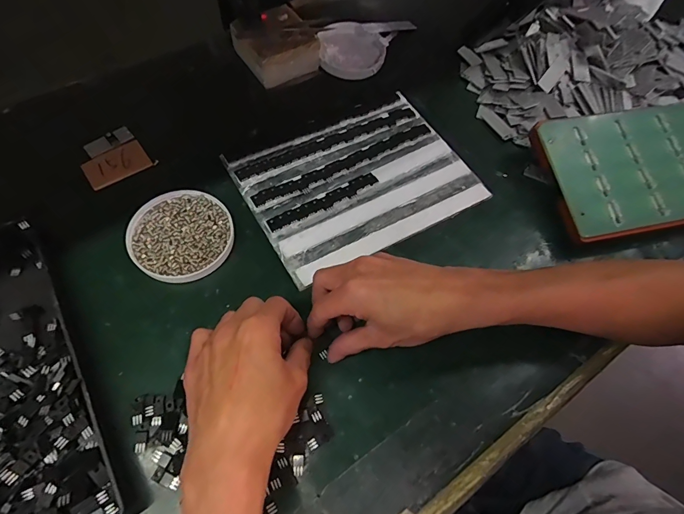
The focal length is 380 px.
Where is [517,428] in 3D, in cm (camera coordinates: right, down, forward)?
(15.1, 14.8, 32.7)

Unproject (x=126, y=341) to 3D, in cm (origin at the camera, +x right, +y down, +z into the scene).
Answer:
(-19.0, 7.4, 33.3)

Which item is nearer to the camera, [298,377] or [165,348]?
[298,377]

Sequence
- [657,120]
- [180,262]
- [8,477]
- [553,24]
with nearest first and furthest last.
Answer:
[8,477] < [180,262] < [657,120] < [553,24]

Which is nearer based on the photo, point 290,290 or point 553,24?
point 290,290

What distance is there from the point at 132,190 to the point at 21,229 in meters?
0.12

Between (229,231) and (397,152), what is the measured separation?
21.3 centimetres

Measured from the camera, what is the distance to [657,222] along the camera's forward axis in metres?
0.40

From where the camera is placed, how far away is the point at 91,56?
150.3 centimetres

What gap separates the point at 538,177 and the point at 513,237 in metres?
0.09

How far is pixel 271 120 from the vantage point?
46.6cm

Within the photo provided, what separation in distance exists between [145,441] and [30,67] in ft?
6.07

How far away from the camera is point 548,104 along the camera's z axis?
1.574 feet

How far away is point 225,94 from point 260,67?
0.188ft

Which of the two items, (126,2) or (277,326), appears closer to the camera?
(277,326)

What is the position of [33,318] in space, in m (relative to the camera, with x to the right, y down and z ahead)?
(-0.271, 0.054, 0.332)

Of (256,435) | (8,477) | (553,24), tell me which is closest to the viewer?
(256,435)

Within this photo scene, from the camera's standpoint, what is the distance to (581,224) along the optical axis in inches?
15.53

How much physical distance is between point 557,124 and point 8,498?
0.59m

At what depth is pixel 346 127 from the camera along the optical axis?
46.2 centimetres

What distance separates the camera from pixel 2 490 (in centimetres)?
26.5

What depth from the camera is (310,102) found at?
0.48 metres

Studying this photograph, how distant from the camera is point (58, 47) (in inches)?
58.50
